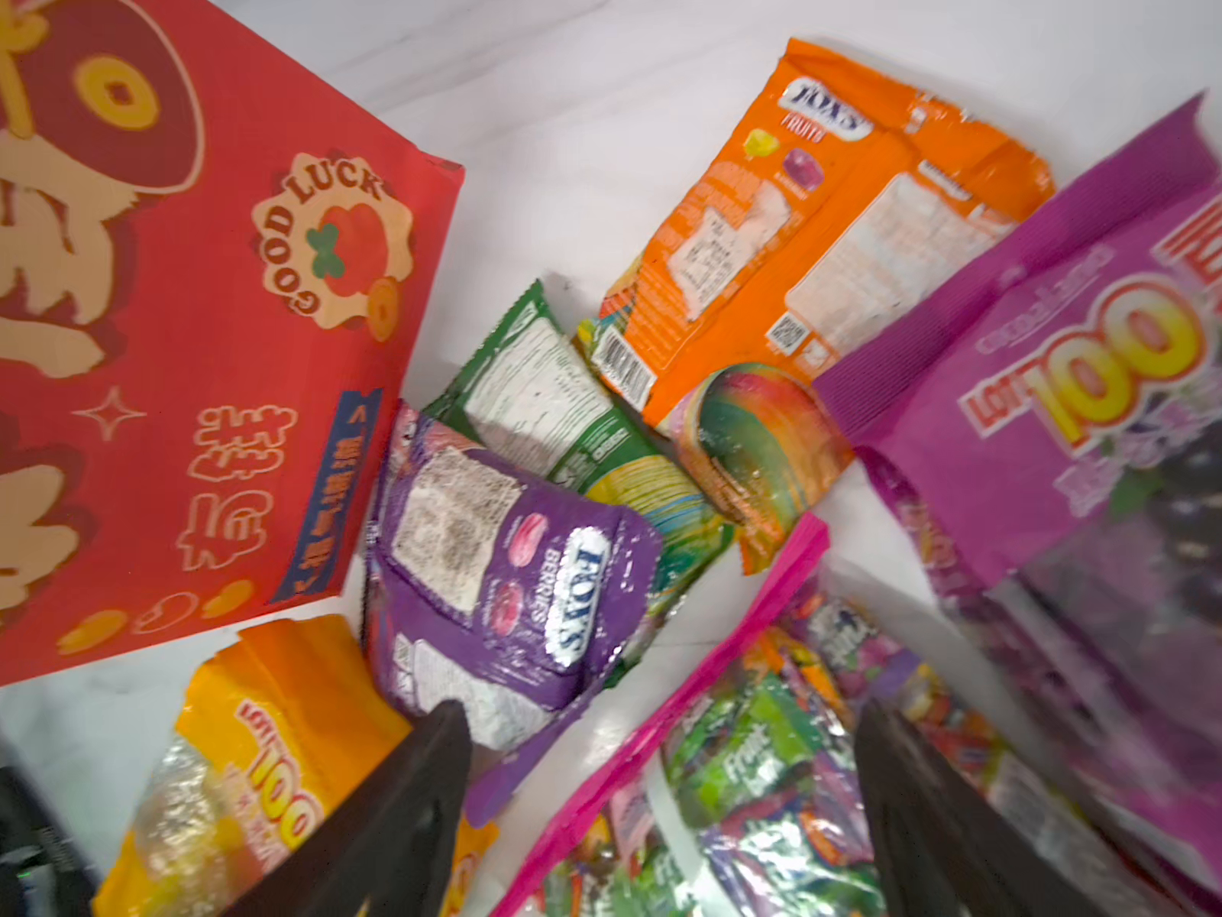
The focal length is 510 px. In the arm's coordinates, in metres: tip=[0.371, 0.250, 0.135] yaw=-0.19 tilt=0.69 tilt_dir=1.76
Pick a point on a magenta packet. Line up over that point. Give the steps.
Magenta packet: at (1133, 431)
Where the gripper would land: (743, 635)
Gap right in the image ≈ 0.109 m
Gap up in the image ≈ 0.061 m
Image right, in the arm's axes = (cos(yaw), sin(yaw)) = (cos(-0.19), sin(-0.19)) = (0.982, -0.189)
Image up, in the arm's axes = (-sin(yaw), cos(yaw)) = (0.189, 0.982)
Move = gap right × image right + gap up × image up = 0.109 × (0.982, -0.189) + 0.061 × (0.189, 0.982) = (0.119, 0.039) m
Target = tip + move = (0.371, 0.250) + (0.119, 0.039) = (0.490, 0.289) m
Distance to move = √(0.119² + 0.039²) = 0.125 m
Lined up already (within 0.02 m)? 0.125 ≥ 0.02, so no
